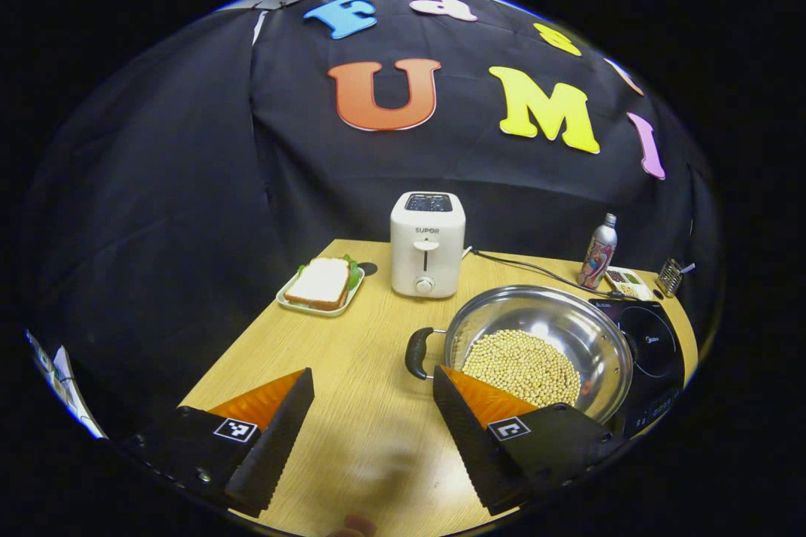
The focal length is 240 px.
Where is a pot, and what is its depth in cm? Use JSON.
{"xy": [537, 310], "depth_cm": 27.9}
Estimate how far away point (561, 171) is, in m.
0.46
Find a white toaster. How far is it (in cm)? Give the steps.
Location: (428, 217)
Edges: (391, 244), (463, 244)
Size in pixels = 463 - 391 = 72 px
Physical size: about 10.7 cm
Distance = focal length * physical size / size in pixels = 240 * 10.7 / 72 = 35.7 cm
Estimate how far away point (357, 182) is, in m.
0.60
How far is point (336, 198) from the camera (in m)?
0.64
